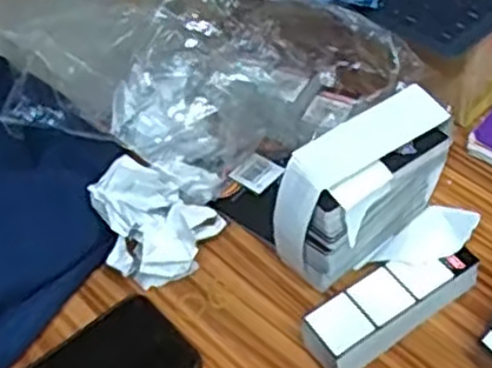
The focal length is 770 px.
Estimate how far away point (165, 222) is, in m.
0.51
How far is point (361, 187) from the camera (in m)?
0.52
